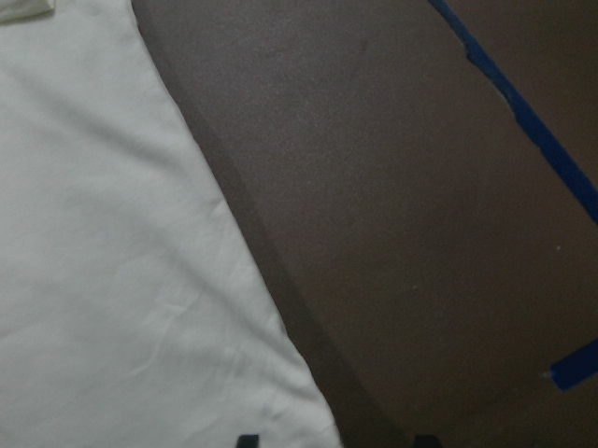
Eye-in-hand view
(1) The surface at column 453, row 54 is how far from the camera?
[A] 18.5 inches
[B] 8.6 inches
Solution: B
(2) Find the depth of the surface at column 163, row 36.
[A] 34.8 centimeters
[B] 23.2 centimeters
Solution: B
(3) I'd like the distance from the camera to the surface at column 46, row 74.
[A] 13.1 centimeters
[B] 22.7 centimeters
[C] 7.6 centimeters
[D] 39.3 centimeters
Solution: B
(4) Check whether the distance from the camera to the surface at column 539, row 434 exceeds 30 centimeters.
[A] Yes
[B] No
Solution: B
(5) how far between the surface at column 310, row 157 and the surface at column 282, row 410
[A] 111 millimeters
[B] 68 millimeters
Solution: A
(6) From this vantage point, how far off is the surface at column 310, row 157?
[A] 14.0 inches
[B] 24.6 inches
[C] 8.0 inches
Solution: C
